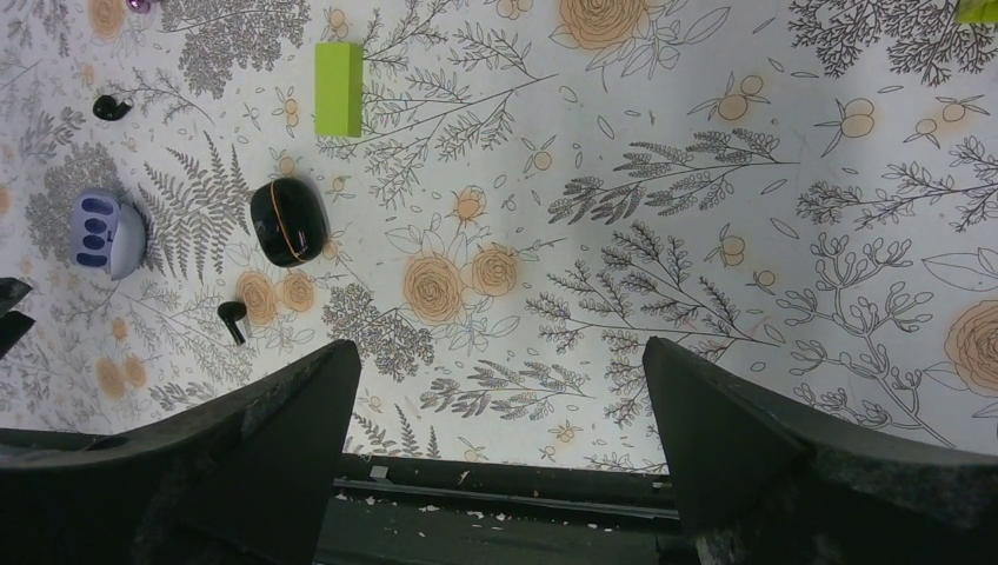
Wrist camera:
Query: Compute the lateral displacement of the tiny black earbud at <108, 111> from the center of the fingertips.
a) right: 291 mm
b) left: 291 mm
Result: b
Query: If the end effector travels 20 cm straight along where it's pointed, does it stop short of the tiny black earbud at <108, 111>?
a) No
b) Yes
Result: b
